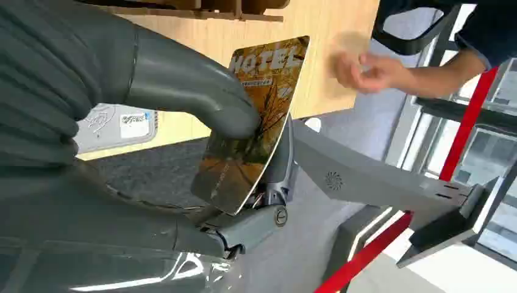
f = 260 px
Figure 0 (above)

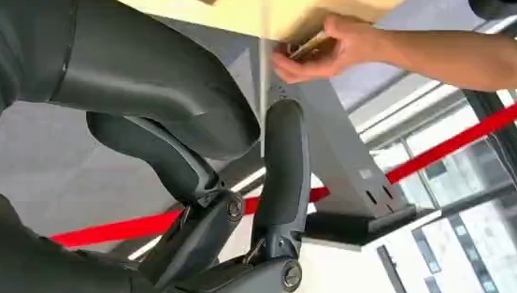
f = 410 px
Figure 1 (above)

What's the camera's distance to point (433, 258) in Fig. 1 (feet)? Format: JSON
{"result_ft": 13.2}
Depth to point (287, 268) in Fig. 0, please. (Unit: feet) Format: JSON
{"result_ft": 8.4}
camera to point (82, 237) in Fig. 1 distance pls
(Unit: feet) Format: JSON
{"result_ft": 2.7}
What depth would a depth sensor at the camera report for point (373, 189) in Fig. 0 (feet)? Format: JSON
{"result_ft": 3.7}
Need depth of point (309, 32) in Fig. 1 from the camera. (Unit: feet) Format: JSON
{"result_ft": 1.7}
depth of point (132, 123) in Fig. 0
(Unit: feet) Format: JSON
{"result_ft": 0.8}
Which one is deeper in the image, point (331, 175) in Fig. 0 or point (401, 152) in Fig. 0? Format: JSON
{"result": "point (401, 152) in Fig. 0"}
